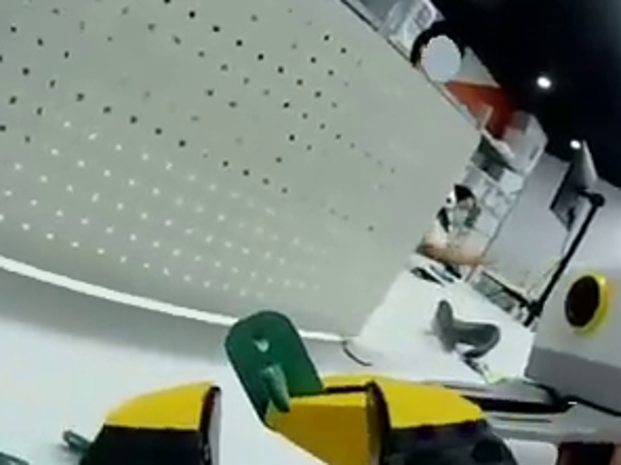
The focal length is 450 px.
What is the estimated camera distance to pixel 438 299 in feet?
4.49

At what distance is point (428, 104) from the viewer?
524mm

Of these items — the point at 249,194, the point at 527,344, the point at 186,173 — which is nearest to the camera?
the point at 186,173

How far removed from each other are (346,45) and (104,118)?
0.813ft

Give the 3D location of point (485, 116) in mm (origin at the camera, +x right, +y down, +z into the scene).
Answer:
(1590, -1002, 3697)

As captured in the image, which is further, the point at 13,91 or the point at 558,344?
the point at 13,91

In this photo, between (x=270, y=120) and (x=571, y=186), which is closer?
(x=270, y=120)

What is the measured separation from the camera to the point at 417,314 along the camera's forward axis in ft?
3.50

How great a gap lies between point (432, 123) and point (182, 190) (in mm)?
327

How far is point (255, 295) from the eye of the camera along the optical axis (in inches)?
20.78

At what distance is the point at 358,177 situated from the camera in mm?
520

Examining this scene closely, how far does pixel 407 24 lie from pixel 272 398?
3.16 meters

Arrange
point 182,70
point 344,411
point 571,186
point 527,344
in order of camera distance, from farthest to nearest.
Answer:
point 571,186 > point 527,344 > point 182,70 > point 344,411

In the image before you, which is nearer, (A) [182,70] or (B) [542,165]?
(A) [182,70]

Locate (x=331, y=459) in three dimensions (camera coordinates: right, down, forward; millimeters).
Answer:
(8, 75, 132)

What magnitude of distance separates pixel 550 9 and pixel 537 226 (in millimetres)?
2884

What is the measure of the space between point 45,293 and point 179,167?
0.581ft

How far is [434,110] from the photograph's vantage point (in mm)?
535

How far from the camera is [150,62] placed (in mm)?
332

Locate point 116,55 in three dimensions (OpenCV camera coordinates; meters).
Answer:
(-0.157, -0.140, 0.314)

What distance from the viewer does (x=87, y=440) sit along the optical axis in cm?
23.7

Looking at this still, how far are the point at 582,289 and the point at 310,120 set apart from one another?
0.33 metres

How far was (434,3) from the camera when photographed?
3.66 meters
